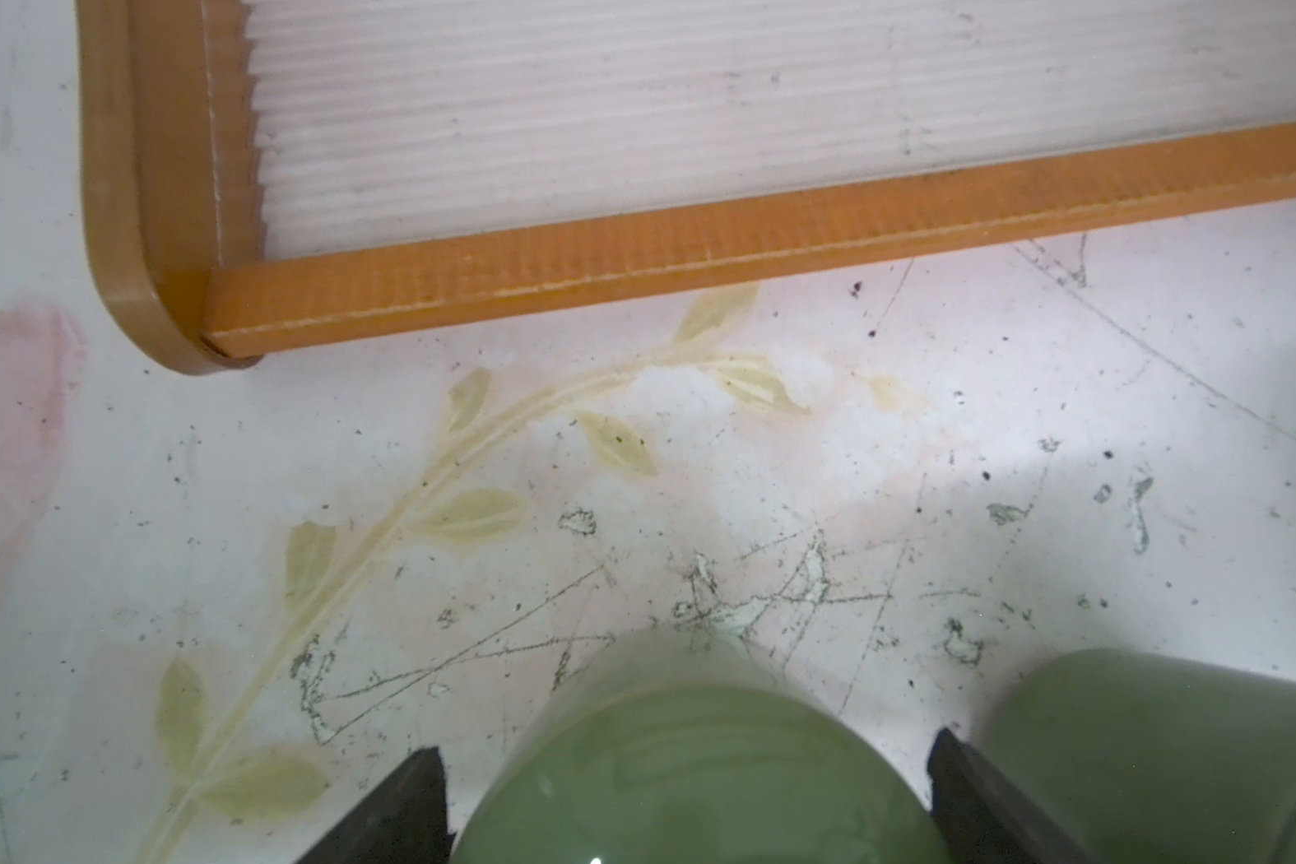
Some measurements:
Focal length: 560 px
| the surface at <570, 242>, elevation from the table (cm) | 2.4 |
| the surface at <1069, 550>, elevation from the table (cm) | 0.0 |
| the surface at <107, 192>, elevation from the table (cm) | 4.1 |
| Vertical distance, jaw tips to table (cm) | 5.4 |
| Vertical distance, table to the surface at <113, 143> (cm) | 4.1 |
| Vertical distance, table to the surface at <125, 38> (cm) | 4.1 |
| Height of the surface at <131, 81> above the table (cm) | 4.1 |
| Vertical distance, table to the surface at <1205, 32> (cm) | 0.0 |
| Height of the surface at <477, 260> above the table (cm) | 2.4 |
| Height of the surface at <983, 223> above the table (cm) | 2.5 |
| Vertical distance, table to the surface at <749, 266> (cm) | 2.3 |
